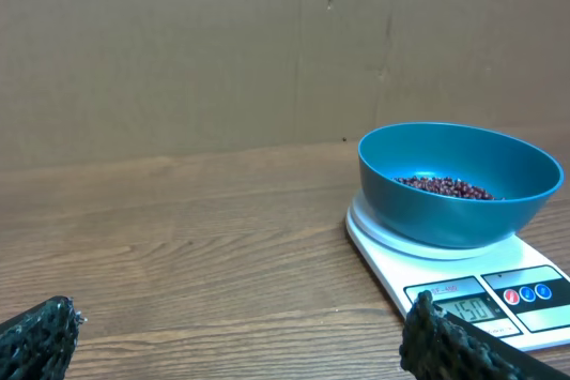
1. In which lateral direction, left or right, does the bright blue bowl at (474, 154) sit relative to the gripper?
right
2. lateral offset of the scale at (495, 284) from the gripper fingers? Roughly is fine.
21 cm to the right
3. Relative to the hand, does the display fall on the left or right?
right
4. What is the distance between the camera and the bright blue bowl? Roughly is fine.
38 cm
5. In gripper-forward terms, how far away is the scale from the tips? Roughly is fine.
16 cm
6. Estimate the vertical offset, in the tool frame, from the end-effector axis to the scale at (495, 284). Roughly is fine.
13 cm down
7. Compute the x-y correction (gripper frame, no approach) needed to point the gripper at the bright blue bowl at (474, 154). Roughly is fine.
25 cm to the right and 6 cm down
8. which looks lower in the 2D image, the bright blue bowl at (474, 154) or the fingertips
the fingertips
